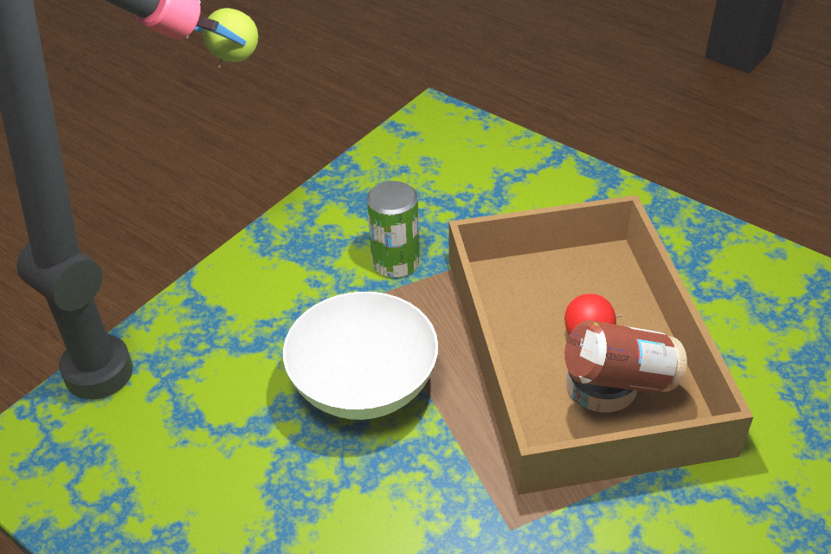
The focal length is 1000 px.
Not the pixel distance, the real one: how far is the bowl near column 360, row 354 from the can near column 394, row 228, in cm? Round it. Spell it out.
Seventeen centimetres.
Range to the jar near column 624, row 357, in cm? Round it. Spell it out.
One hundred nine centimetres.
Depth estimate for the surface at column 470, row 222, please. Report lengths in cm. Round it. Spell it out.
One hundred thirty-two centimetres.
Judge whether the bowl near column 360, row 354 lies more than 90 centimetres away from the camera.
Yes.
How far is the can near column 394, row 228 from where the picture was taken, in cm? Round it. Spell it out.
One hundred twenty-nine centimetres.
